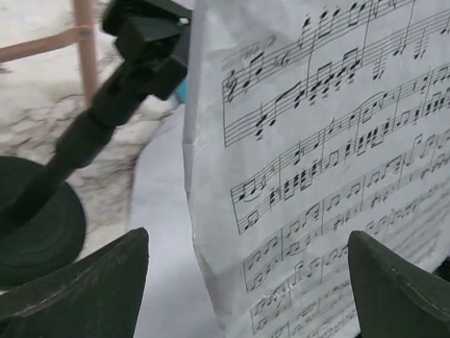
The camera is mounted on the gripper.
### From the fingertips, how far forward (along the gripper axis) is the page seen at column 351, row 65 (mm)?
36 millimetres

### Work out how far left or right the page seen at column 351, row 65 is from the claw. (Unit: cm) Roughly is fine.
Right 4 centimetres

